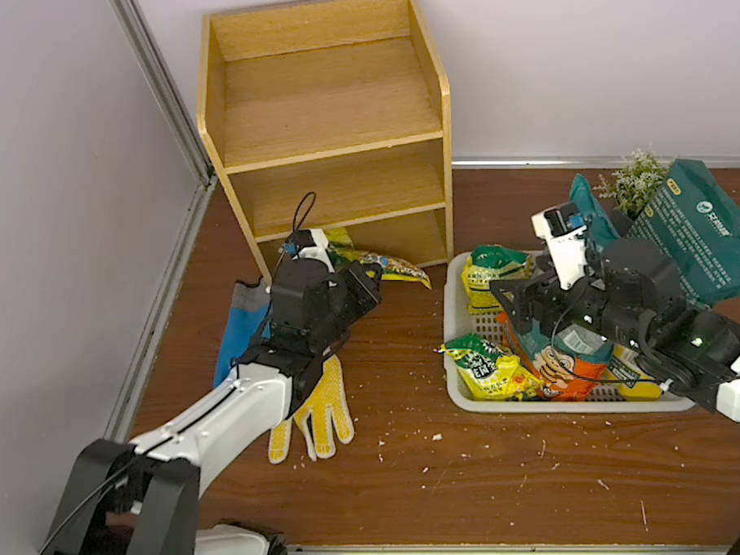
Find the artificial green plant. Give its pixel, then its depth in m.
(632, 186), 0.967 m
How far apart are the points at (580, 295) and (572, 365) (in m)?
0.203
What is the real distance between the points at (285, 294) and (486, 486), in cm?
41.1
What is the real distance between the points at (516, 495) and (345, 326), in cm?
34.0
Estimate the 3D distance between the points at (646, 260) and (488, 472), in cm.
45.5
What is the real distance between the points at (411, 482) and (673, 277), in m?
0.502
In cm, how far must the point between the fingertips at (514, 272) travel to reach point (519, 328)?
10.0
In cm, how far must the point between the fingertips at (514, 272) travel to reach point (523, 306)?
10.2
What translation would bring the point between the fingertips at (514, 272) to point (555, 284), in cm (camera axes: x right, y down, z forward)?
3.5, 0.4, -10.0
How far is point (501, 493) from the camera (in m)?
0.827
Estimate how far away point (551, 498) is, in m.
0.826
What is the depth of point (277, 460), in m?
0.856
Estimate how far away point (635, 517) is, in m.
0.811
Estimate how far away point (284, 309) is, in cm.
66.7
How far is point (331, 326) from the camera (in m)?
0.736
